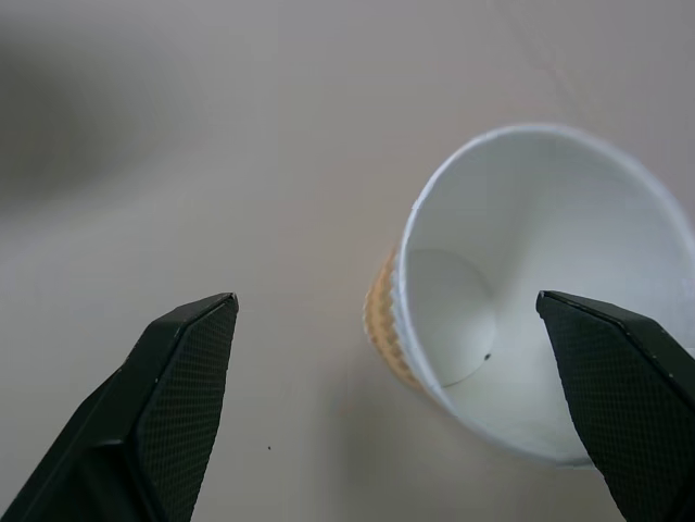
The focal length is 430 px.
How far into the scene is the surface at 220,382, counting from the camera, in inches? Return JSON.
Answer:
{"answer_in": 3.5}
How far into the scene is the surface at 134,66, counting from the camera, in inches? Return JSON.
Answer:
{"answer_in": 7.0}
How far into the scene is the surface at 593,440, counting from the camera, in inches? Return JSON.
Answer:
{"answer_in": 3.2}
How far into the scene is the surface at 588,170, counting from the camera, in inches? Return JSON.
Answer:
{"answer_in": 4.5}
